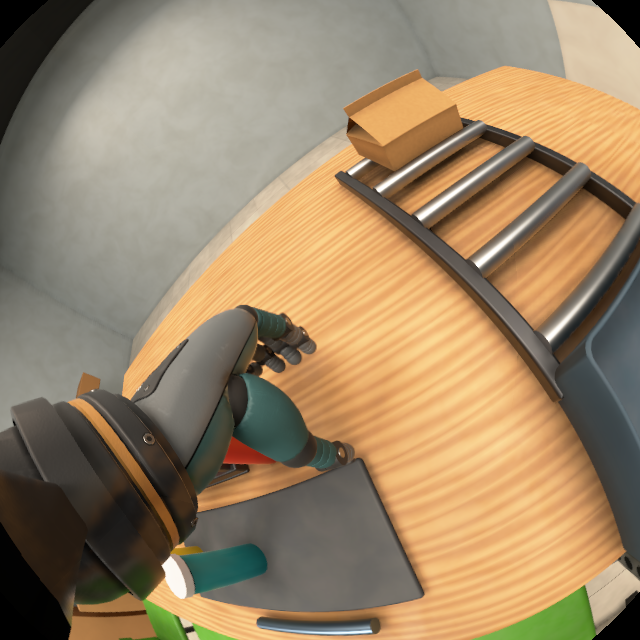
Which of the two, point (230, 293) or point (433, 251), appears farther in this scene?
point (230, 293)

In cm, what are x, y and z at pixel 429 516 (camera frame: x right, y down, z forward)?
(8.1, 14.5, 13.4)

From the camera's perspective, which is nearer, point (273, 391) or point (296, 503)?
point (273, 391)

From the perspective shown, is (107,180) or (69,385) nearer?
(107,180)

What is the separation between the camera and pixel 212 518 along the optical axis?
224 millimetres

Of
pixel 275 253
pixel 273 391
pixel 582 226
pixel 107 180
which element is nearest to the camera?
pixel 273 391

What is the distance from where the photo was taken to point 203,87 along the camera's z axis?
156.9 centimetres

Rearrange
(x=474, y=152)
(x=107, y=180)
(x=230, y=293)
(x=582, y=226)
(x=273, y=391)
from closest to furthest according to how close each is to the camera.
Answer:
(x=273, y=391)
(x=582, y=226)
(x=474, y=152)
(x=230, y=293)
(x=107, y=180)

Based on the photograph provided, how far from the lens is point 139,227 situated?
2.37 m

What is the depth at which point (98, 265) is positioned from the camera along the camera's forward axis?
2.40 m

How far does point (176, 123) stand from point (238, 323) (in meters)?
2.97

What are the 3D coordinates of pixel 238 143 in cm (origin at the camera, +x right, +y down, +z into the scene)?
(-88.2, -191.1, 217.8)

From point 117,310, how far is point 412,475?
4.24m

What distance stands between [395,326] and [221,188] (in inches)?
117.39

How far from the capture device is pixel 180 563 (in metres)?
0.11

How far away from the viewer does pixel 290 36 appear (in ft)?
4.55

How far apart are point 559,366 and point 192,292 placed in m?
0.61

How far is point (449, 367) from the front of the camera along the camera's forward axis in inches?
7.02

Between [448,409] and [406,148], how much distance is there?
0.28 meters

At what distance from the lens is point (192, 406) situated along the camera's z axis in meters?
0.07

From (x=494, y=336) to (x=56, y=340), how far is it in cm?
423.6

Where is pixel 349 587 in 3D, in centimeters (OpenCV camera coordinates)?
(2.4, 22.0, 12.3)

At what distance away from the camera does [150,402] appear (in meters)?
0.07
